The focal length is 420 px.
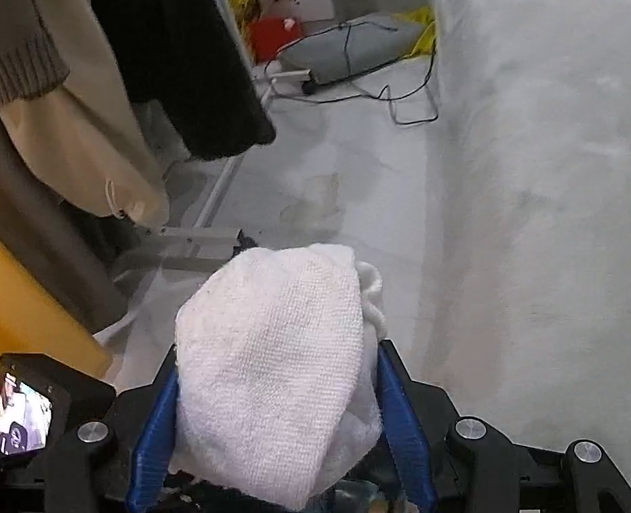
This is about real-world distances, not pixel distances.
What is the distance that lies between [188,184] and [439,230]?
614mm

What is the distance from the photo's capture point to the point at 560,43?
1.129ft

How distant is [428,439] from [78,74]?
471 millimetres

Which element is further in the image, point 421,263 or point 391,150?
point 391,150

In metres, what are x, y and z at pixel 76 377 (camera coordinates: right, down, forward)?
(-0.106, 0.056, 0.160)

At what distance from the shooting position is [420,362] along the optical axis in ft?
2.041

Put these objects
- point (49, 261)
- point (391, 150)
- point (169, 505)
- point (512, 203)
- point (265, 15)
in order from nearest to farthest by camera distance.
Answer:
point (169, 505) < point (512, 203) < point (49, 261) < point (391, 150) < point (265, 15)

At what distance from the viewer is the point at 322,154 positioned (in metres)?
0.999

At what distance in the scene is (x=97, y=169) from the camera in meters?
0.475

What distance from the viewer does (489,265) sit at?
0.256 meters

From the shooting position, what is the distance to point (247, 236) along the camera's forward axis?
2.668 feet

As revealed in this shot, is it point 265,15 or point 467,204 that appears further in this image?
point 265,15

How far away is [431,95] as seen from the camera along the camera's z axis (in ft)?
3.498

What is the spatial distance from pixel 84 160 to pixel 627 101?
601mm

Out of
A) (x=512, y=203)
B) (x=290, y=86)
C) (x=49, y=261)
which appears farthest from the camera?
(x=290, y=86)

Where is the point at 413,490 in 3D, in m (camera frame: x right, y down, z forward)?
(0.021, 0.047, 0.073)

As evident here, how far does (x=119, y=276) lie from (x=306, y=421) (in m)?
0.886

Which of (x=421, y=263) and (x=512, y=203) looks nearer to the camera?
(x=512, y=203)

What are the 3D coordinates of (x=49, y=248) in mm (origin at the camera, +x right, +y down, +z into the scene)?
(-435, -10, 584)

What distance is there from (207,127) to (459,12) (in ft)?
1.617

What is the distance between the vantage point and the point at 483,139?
1.134 feet

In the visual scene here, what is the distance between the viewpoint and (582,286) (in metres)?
0.183

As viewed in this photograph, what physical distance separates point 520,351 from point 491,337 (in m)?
0.029
